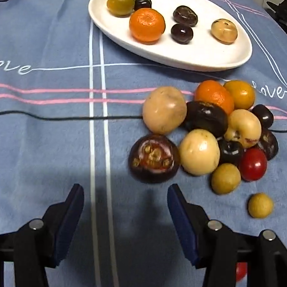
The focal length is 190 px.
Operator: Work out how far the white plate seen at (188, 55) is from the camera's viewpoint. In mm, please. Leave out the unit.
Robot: 235
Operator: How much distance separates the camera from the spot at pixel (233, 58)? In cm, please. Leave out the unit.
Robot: 24
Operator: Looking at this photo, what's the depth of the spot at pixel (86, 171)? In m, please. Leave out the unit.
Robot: 0.16
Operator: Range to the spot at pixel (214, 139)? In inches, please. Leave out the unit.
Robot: 6
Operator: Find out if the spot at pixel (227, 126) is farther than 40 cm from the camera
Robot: no
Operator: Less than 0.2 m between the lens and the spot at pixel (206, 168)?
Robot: yes
